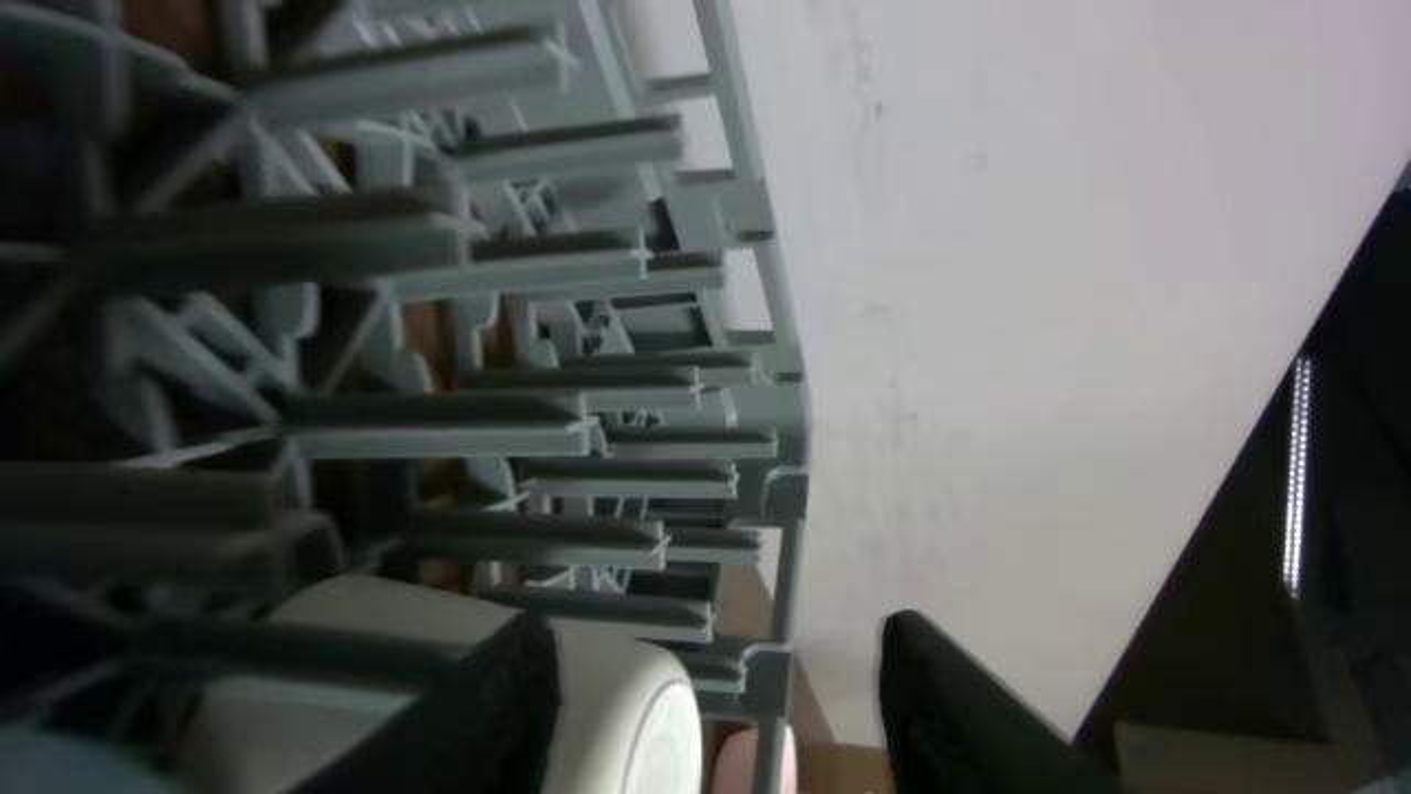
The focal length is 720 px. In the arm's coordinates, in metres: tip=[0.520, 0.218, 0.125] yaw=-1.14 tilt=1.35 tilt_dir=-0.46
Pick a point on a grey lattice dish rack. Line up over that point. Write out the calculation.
Grey lattice dish rack: pixel (444, 140)
Where the gripper would land: (90, 615)
Error right in the picture ≈ 0.075 m
Error up in the picture ≈ 0.136 m
Picture right, in the arm's axes = (cos(yaw), sin(yaw)) = (cos(-1.14), sin(-1.14)) = (0.418, -0.909)
Picture up, in the arm's axes = (-sin(yaw), cos(yaw)) = (0.909, 0.418)
Move = error right × picture right + error up × picture up = 0.075 × (0.418, -0.909) + 0.136 × (0.909, 0.418) = (0.155, -0.011) m
Goal = tip + move = (0.520, 0.218) + (0.155, -0.011) = (0.675, 0.207) m
Distance to move = √(0.155² + (-0.011)²) = 0.155 m
Lined up to begin with (within 0.02 m)? 0.155 ≥ 0.02, so no
